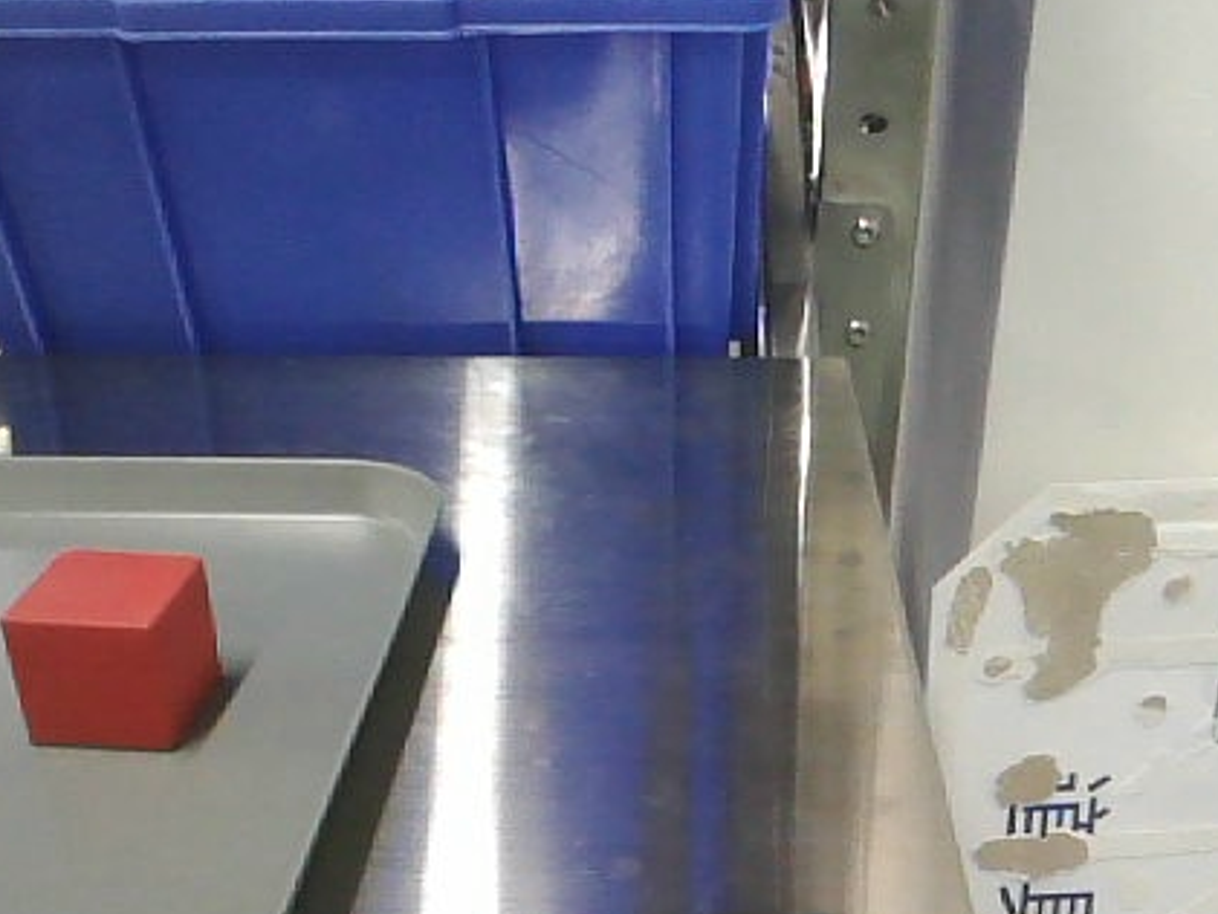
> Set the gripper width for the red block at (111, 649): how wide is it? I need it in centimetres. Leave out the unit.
4.8
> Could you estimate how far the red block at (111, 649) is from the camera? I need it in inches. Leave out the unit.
12.5
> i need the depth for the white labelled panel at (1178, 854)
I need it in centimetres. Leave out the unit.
92.3
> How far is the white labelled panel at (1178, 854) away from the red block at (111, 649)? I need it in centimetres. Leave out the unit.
77.2
